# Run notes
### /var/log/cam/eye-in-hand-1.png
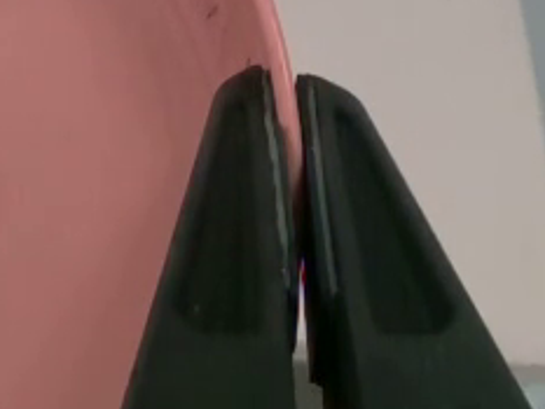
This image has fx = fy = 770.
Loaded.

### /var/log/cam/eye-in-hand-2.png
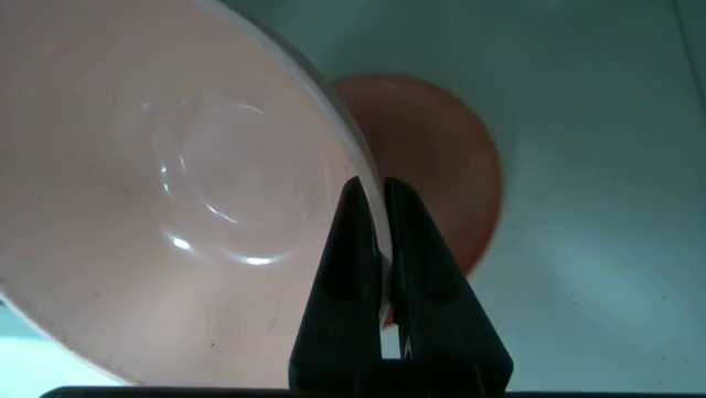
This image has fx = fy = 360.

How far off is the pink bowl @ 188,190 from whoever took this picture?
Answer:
Measured from the camera, the pink bowl @ 188,190 is 18.9 centimeters away.
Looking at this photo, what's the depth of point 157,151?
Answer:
From the viewpoint of this photo, point 157,151 is 17.9 centimeters away.
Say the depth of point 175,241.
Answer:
In camera coordinates, point 175,241 has a depth of 19.6 centimeters.
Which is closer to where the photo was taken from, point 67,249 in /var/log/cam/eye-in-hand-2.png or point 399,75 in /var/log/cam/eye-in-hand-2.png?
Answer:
In the depth comparison of point 67,249 in /var/log/cam/eye-in-hand-2.png and point 399,75 in /var/log/cam/eye-in-hand-2.png, the closer one is point 67,249 in /var/log/cam/eye-in-hand-2.png.
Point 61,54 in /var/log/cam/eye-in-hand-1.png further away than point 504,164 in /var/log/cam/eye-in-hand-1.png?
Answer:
no
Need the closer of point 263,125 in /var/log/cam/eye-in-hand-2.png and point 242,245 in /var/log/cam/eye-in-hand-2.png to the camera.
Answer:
In the depth comparison of point 263,125 in /var/log/cam/eye-in-hand-2.png and point 242,245 in /var/log/cam/eye-in-hand-2.png, the closer one is point 263,125 in /var/log/cam/eye-in-hand-2.png.
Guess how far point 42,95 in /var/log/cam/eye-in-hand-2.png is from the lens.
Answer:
Measured from the camera, point 42,95 in /var/log/cam/eye-in-hand-2.png is 15.0 centimeters away.
